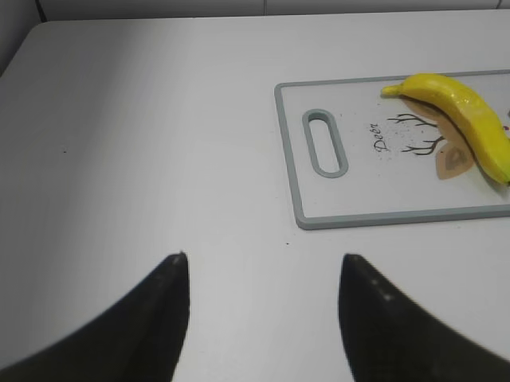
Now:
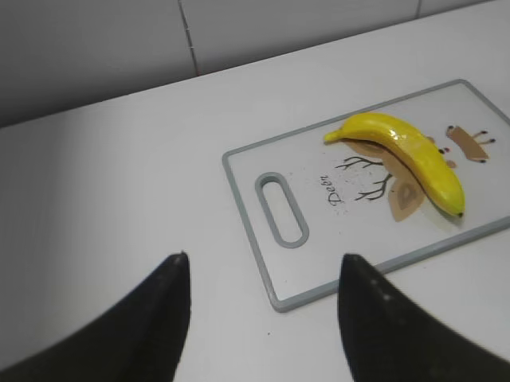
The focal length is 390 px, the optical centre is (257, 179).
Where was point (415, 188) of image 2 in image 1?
[466, 154]
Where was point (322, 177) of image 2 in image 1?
[372, 125]
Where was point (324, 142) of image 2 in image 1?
[381, 95]
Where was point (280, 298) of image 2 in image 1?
[306, 216]
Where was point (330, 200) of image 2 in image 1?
[375, 146]
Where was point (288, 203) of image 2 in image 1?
[332, 140]
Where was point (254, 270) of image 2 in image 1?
[285, 190]
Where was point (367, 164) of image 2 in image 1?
[421, 123]
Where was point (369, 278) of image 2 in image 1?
on the gripper
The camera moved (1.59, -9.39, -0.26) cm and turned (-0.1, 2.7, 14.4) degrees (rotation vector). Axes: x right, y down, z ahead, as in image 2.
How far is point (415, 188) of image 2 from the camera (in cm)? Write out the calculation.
In image 1: (466, 154)
Lens distortion: small
Without the rotation = (466, 154) rotated by (0.1, -2.7, -14.4) degrees = (431, 106)
Shift in y = 106 - 188 = -82 px
Pixels from centre = 106 - 179 = -73 px
Depth = (focal length * move down - pixels from centre * move ahead) / shift = (390 * (-9.39) - (-73) * (-0.26)) / (-82) = (-3662.1 - 18.98) / (-82) = -3681.08 / (-82) = 44.9 cm
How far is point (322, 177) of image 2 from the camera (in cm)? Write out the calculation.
In image 1: (372, 125)
Lens distortion: small
Without the rotation = (372, 125) rotated by (0.1, -2.7, -14.4) degrees = (336, 101)
Shift in y = 101 - 177 = -76 px
Pixels from centre = 101 - 179 = -78 px
Depth = (focal length * move down - pixels from centre * move ahead) / shift = (390 * (-9.39) - (-78) * (-0.26)) / (-76) = (-3662.1 - 20.28) / (-76) = -3682.38 / (-76) = 48.5 cm
